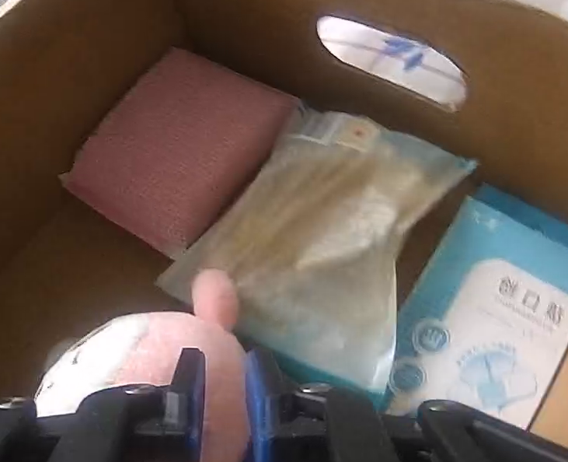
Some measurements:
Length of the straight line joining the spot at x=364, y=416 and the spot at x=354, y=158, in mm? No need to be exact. 232 millimetres
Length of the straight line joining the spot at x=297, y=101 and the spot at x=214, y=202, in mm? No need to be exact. 86 millimetres
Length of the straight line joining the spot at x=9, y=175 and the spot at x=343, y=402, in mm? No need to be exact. 259 millimetres
